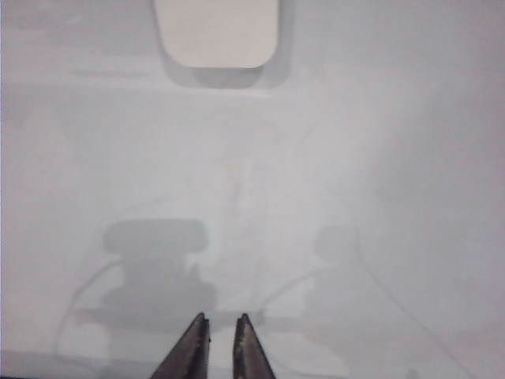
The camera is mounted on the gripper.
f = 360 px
**need to line the fingers up with the eraser at x=217, y=31, which way, left or right?**
left

**How far should the fingers shift up or down, in the wrist frame, to be in line with the eraser at x=217, y=31? Answer in cm.**
up: 5.3

**What is the forward (approach-axis) distance from the jaw tips to the eraser at x=217, y=31? Answer in cm. Number only.**
14.1

